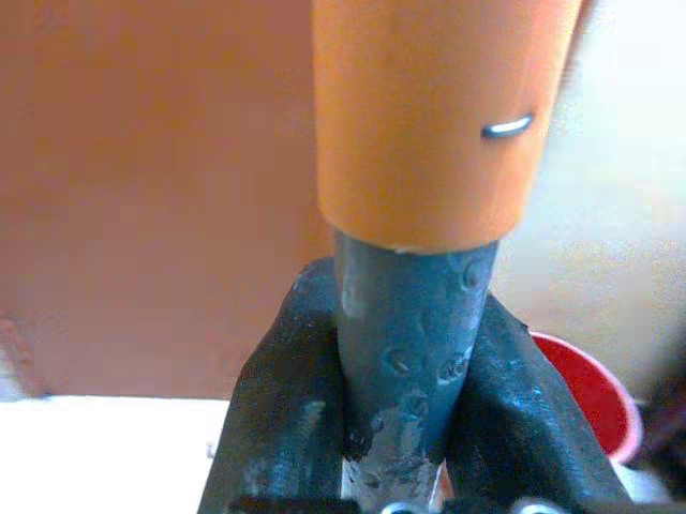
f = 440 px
1. Using depth, how far is the surface at x=525, y=407 from the surface at x=154, y=423? [inches] Just the number.
38.2
2. please estimate depth for the surface at x=479, y=443
[inches] Just the number.
2.5
3. what is distance of the surface at x=342, y=412 to the camera
[inches] Just the number.
2.7
4. Now find how far the surface at x=664, y=43 is from the surface at x=342, y=412. [inches] Just the number.
25.7
5. What is the distance between the camera and the surface at x=664, y=43? [inches] Just the number.
20.4
6. Estimate the camera's range to the surface at x=154, y=423. [inches] Just the number.
34.5
7. What's the as-the-crow-flies distance from the surface at x=479, y=443 to the surface at x=325, y=318? [inches] Just the number.
1.2
